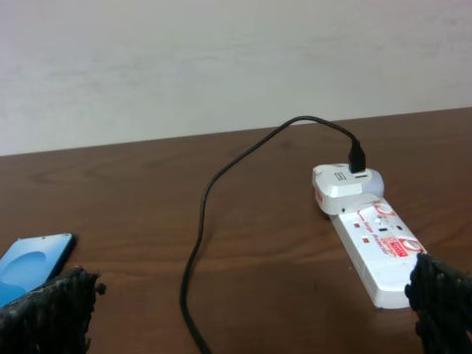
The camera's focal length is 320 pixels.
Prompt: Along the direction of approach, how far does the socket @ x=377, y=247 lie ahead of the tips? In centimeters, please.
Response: Around 17 cm forward.

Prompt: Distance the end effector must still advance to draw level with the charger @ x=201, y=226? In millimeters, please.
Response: Approximately 231 mm.

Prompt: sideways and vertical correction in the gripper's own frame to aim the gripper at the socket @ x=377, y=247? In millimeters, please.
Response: Go 123 mm right and 110 mm down.

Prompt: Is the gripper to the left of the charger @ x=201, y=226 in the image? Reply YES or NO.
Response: NO

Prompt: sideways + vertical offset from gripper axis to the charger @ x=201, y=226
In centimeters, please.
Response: Go 5 cm left and 13 cm down.

